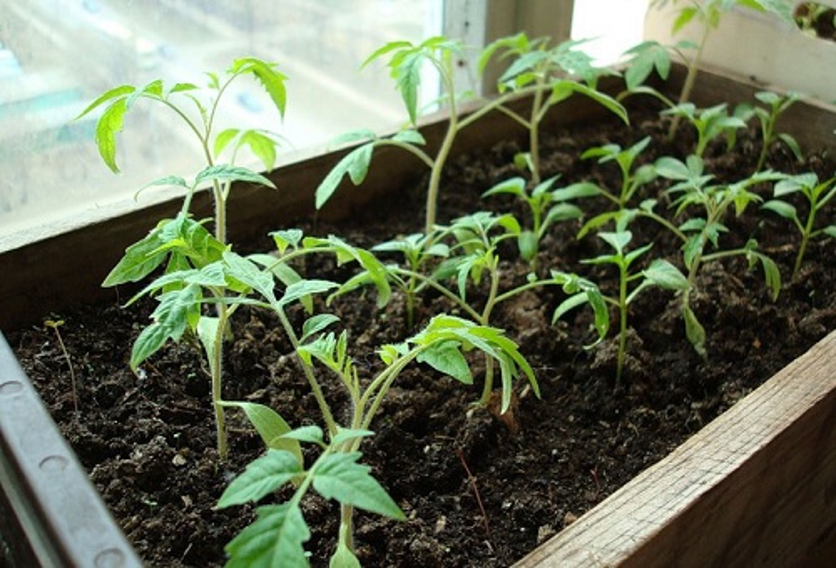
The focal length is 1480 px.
The distance from the camera to the green sprout in soil at (x=186, y=231) is 597mm.
Along the camera's viewing axis, the green leaf at (x=353, y=485) is 497mm out.
In camera coordinates, the surface at (x=169, y=458) has a depth of 631mm.
The estimated depth of the thin stem at (x=218, y=380) from the camera is 625mm.
Seen from the camera, the surface at (x=62, y=104) lies at a depth of 767mm.
From the viewpoint of this photo, the surface at (x=273, y=393) is 680mm away.
The z-distance from the camera to the surface at (x=17, y=12) is 725mm.
The distance of the green sprout in soil at (x=186, y=231) from the thin stem at (x=218, y=380) is about 69mm.
